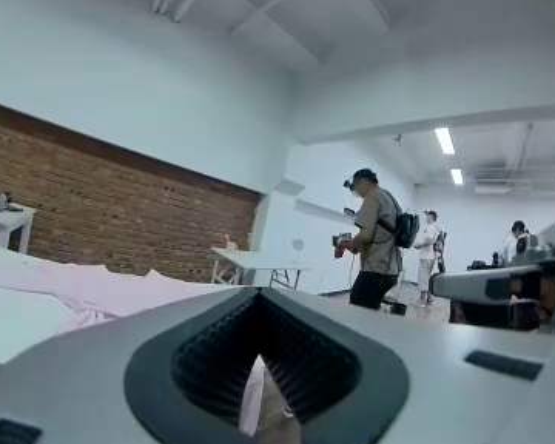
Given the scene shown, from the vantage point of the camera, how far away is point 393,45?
5.610 ft

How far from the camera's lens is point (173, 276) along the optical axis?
2.318m

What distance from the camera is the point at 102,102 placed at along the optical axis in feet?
4.723

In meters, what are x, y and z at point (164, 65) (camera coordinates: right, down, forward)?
(-1.055, -1.441, 1.680)

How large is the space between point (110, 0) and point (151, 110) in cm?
116.2

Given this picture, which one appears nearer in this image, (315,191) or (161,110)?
(161,110)

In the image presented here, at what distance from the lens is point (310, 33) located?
2049 millimetres

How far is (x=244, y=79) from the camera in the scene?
223.7 centimetres

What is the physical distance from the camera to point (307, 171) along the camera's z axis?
279.1cm

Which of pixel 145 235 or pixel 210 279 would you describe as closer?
pixel 145 235

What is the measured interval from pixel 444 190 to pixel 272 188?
15.786 feet

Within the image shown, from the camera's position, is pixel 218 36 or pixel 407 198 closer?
pixel 218 36

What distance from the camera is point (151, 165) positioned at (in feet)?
6.408

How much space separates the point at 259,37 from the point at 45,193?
2673 mm

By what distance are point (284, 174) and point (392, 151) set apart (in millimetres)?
2915

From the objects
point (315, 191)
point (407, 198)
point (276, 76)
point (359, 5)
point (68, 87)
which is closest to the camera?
point (68, 87)

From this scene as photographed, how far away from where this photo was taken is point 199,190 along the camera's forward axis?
2.341 meters

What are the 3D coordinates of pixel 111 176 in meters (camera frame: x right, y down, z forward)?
(-1.474, -0.359, 1.728)

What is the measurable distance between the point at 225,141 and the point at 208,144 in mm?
196

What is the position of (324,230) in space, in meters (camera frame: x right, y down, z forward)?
(0.741, 0.142, 3.668)

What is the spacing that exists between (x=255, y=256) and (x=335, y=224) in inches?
78.47

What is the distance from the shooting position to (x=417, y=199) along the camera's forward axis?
5.585m

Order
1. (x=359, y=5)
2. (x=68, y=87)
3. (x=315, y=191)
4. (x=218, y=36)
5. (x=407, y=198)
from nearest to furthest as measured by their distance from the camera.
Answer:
(x=68, y=87) < (x=359, y=5) < (x=218, y=36) < (x=315, y=191) < (x=407, y=198)
